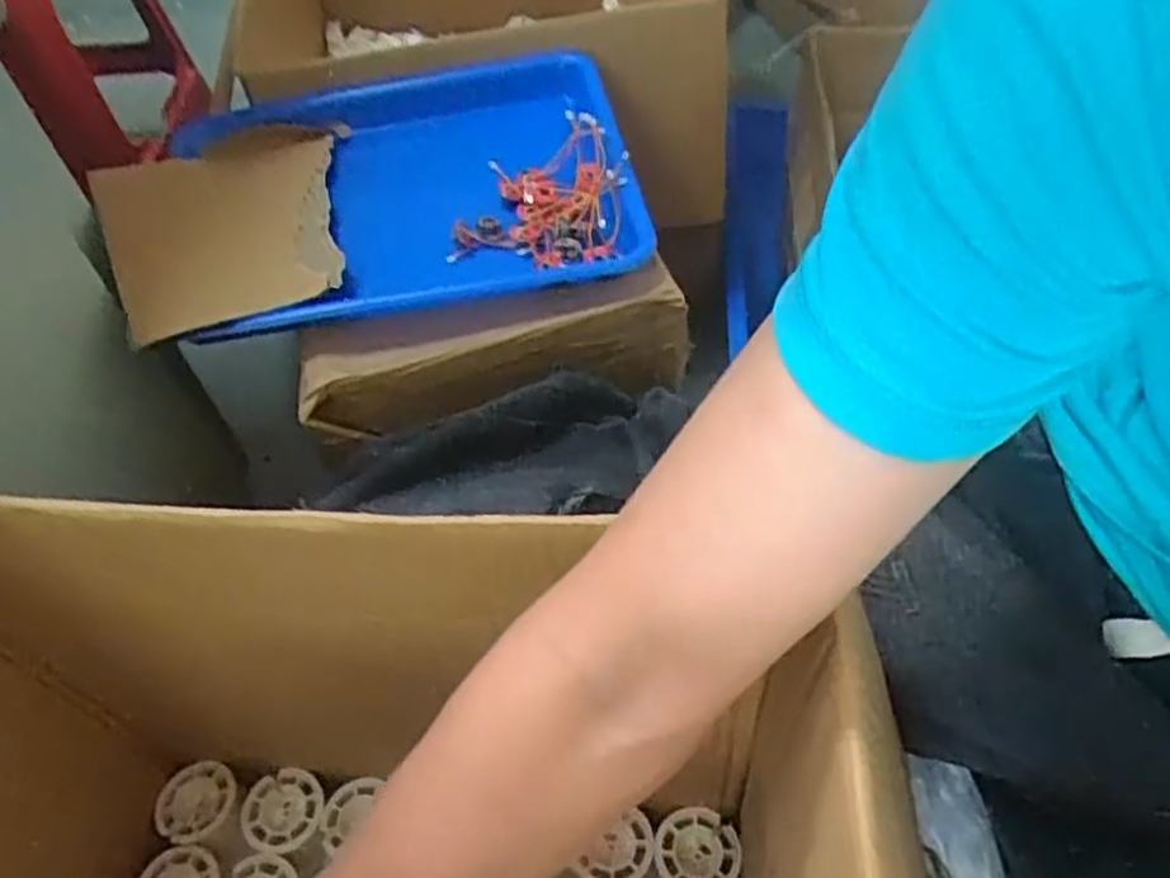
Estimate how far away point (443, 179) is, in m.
0.605
